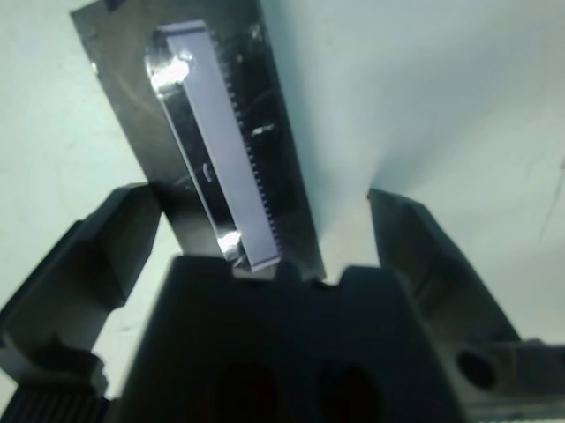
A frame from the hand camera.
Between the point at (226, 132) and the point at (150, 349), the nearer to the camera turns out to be the point at (150, 349).
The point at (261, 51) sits 82mm from the camera.
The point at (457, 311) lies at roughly 69mm from the camera.
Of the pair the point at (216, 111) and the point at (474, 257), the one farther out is the point at (474, 257).
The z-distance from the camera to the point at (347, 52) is 98mm.
